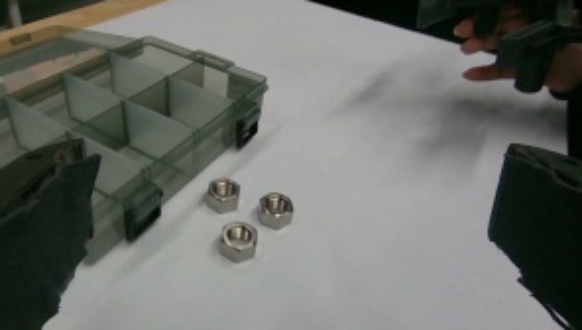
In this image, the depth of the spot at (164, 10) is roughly 542 millimeters.
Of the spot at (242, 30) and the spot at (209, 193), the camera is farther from the spot at (242, 30).
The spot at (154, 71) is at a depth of 332 millimeters.
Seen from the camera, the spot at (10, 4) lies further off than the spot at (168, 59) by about 1258 millimeters.
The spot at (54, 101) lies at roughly 317 millimeters from the camera.
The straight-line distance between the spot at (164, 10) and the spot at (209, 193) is 364 millimeters.
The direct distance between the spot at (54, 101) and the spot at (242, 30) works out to 269 millimeters.
